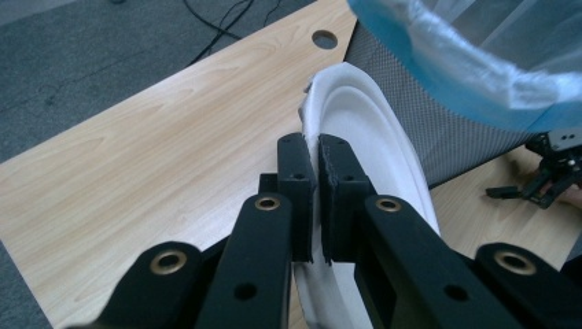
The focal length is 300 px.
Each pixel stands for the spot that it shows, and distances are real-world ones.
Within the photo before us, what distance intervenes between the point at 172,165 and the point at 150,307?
1.271 feet

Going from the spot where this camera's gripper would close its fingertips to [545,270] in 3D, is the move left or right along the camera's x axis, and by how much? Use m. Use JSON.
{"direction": "right", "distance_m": 0.040}

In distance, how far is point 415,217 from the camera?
71 millimetres

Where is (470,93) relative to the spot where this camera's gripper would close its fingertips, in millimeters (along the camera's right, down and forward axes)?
(102, -46, 73)

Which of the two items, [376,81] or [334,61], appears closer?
[376,81]

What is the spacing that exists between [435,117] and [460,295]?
0.798ft

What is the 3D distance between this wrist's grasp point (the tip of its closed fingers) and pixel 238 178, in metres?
0.315

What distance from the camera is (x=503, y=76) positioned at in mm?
172

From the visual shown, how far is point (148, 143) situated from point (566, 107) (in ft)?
1.437

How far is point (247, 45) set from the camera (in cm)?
52.1

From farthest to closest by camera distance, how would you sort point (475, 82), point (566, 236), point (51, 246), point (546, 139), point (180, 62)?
point (180, 62) → point (566, 236) → point (546, 139) → point (51, 246) → point (475, 82)

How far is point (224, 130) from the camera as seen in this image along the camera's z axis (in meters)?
0.444

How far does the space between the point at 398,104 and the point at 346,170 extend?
0.712 feet

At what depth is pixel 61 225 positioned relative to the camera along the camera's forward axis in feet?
1.178

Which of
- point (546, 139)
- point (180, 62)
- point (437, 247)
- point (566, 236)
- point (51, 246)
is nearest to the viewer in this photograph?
point (437, 247)

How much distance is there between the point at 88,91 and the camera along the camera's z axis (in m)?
1.156

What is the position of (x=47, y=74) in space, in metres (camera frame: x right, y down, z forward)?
(-0.960, -0.355, 1.163)

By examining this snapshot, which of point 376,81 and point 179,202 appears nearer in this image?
point 376,81

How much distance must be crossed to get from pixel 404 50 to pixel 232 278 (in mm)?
203

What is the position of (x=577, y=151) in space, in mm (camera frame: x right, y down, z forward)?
(374, -17, 387)

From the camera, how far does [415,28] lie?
18.9 centimetres

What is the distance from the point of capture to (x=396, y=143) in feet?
0.690

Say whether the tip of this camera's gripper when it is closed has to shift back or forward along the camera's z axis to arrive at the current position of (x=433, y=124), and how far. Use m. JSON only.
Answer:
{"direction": "forward", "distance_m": 0.160}

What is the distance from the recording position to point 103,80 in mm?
1185

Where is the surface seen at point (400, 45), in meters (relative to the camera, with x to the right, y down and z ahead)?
(0.076, -0.083, 0.208)

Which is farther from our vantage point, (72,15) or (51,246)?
(72,15)

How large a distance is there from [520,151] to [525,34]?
0.259m
